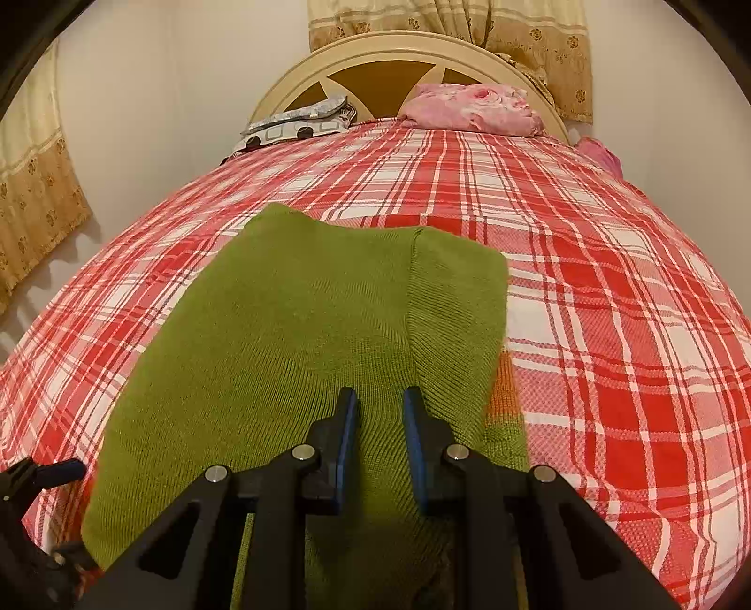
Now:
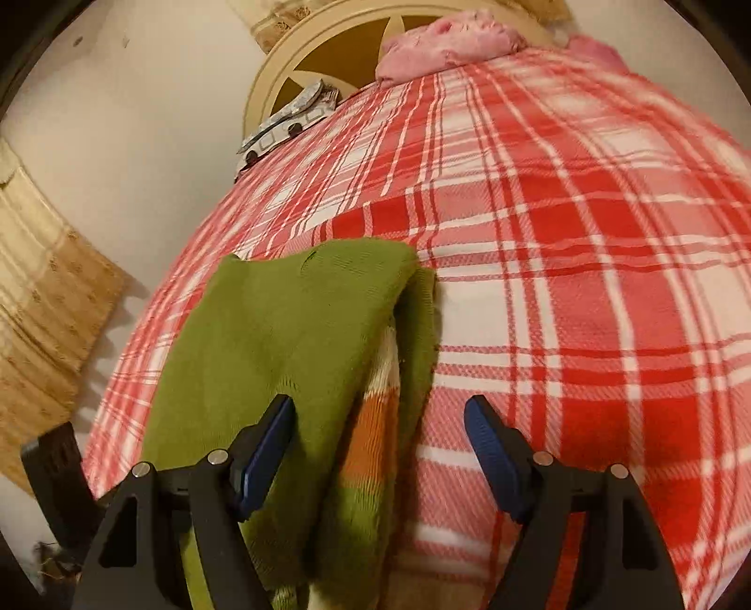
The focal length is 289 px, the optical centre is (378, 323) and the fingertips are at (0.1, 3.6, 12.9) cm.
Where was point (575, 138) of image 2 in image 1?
[588, 224]
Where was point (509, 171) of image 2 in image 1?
[546, 231]
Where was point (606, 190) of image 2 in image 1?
[612, 264]
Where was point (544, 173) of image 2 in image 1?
[570, 241]
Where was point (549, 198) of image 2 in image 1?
[575, 258]
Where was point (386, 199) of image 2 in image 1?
[441, 216]
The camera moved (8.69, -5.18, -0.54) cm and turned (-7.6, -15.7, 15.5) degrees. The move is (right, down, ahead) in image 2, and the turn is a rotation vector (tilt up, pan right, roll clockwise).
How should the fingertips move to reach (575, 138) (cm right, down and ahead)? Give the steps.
Same point in image 1: (588, 224)
Lens distortion: too large to triangulate
Depth: about 17.2 cm
Right of the camera: about 17.6 cm
Down from the camera: about -16.5 cm
Offset = (right, down, depth) - fingertips = (17.6, -16.5, 17.2) - (0.1, 3.6, 12.9) = (17.5, -20.1, 4.3) cm
Between the fingers? no
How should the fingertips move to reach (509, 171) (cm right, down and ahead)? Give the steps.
Same point in image 1: (546, 231)
Lens distortion: too large to triangulate
Depth: about 18.1 cm
Right of the camera: about 9.9 cm
Down from the camera: about -11.5 cm
Offset = (right, down, depth) - fingertips = (9.9, -11.5, 18.1) - (0.1, 3.6, 12.9) = (9.8, -15.1, 5.2) cm
Between the fingers? no
